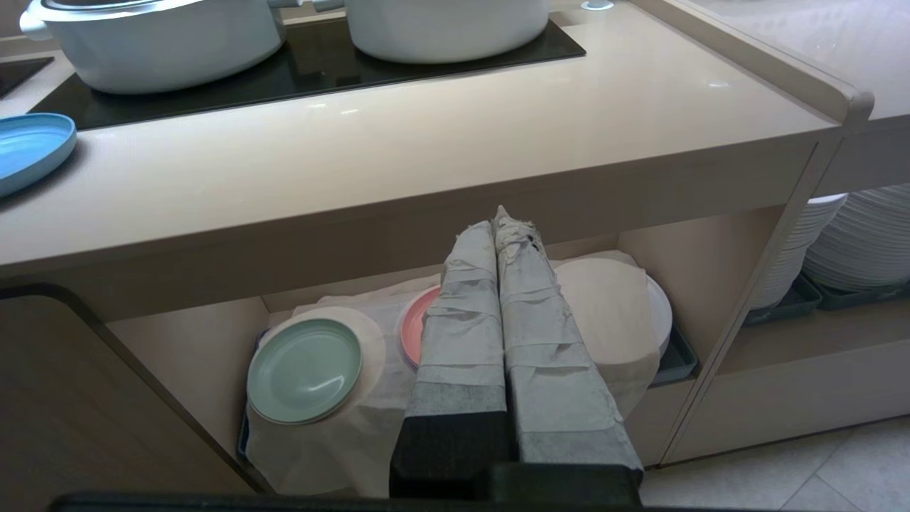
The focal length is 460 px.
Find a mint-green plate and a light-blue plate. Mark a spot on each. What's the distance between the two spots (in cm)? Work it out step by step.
Mint-green plate: pixel (308, 361), depth ~ 76.6 cm
Light-blue plate: pixel (36, 134), depth ~ 55.4 cm
Offset across the image ~ 42.2 cm
Depth offset = 76.6 - 55.4 = 21.2 cm
Straight-line distance = sqrt(offset across the image**2 + depth offset**2) = sqrt(42.2**2 + 21.2**2) = 47.2 cm
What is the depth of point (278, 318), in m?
0.95
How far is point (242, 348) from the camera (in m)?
0.80
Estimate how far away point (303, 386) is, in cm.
73.7
